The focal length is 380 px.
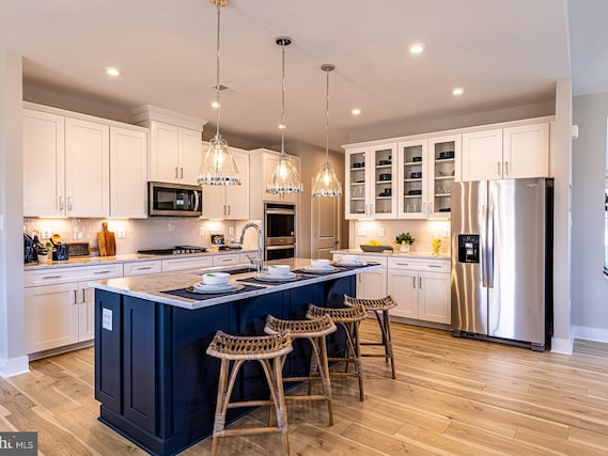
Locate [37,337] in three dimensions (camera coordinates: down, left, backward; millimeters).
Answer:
(1011, 2443, -3532)

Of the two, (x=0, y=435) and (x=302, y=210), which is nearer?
(x=0, y=435)

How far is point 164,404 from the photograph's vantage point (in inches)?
83.3

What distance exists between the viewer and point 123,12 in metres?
2.57

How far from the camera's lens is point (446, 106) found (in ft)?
15.3

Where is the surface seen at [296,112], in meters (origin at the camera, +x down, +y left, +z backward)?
(-1.47, 0.09, -4.88)

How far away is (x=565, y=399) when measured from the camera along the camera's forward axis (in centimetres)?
281

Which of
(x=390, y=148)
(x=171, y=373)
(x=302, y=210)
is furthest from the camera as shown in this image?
(x=302, y=210)

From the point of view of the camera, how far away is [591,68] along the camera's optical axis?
12.4 feet

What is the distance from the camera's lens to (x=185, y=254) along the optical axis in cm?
473

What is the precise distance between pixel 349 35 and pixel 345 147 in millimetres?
2867

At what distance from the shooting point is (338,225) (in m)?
7.64

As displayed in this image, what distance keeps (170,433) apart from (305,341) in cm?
126

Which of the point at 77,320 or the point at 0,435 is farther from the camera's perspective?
the point at 77,320

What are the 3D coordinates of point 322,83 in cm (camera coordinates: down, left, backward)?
(-145, -18, -386)

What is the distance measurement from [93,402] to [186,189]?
9.25ft

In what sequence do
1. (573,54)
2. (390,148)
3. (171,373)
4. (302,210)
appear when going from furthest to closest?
(302,210)
(390,148)
(573,54)
(171,373)

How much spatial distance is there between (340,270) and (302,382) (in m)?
0.96

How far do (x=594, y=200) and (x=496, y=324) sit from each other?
6.10 feet

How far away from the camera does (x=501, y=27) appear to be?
9.02 ft

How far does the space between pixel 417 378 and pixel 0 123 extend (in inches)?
164

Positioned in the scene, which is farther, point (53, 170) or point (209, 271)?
point (53, 170)

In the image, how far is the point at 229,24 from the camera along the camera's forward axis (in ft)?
8.92
